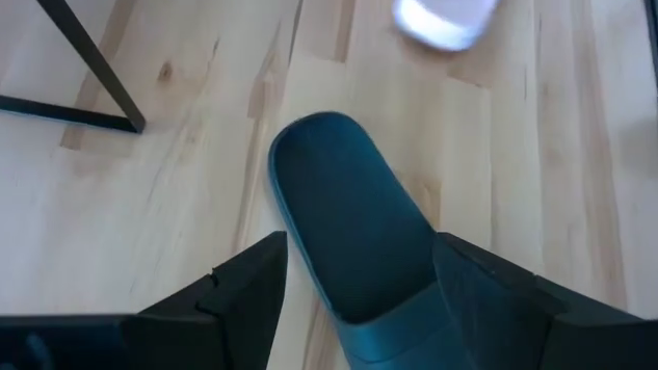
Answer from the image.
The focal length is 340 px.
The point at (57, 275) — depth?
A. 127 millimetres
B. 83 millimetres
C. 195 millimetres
C
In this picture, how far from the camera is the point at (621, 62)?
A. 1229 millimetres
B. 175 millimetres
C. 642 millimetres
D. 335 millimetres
D
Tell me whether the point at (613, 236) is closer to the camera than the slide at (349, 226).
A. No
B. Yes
A
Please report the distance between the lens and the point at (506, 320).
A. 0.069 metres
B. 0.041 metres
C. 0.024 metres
A
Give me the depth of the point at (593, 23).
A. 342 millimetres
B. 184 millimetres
A
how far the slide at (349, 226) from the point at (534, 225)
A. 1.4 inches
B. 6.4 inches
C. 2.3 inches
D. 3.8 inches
B
